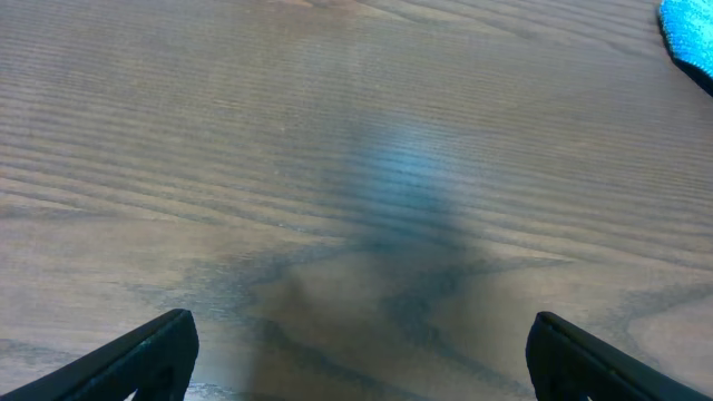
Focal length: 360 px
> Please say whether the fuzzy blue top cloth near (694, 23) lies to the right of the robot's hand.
yes
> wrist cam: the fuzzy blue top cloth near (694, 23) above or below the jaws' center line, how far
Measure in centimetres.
7.3 centimetres up in the wrist view.
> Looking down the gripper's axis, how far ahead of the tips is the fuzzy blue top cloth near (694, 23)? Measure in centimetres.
26.1 centimetres from the fingertips.
